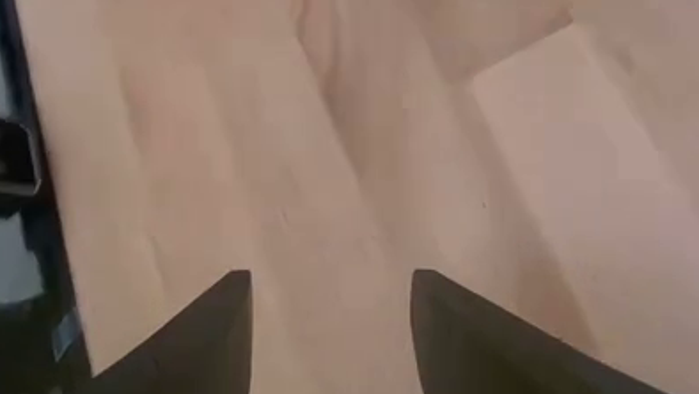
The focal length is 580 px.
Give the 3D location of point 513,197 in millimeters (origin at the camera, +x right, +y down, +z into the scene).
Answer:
(54, 0, 202)

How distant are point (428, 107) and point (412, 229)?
46 mm

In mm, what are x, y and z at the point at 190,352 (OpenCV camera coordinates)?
(-20, 19, 70)

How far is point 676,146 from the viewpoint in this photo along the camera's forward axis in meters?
0.188

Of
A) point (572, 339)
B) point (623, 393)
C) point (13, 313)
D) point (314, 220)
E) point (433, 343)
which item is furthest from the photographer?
point (13, 313)

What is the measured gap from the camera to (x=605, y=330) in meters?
0.187

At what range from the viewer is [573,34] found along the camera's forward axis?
8.02 inches

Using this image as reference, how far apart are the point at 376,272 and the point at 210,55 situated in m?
0.125

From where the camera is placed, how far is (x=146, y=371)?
0.064 m

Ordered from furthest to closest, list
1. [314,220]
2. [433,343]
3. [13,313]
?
[13,313] → [314,220] → [433,343]

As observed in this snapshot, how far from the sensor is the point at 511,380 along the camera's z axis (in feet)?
0.236

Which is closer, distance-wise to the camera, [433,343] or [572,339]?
[433,343]

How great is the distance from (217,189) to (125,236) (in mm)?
54

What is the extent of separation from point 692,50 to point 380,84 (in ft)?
0.330

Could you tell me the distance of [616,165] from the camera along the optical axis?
193 millimetres

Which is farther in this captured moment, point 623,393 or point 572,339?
point 572,339

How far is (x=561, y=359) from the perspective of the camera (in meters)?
0.074

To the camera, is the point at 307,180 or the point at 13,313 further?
the point at 13,313

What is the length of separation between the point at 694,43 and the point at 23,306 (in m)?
0.303

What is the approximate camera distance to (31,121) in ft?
0.959

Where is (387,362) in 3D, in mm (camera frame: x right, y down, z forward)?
(13, 59, 208)

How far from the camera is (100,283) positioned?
0.854 feet

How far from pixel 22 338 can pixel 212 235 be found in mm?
123
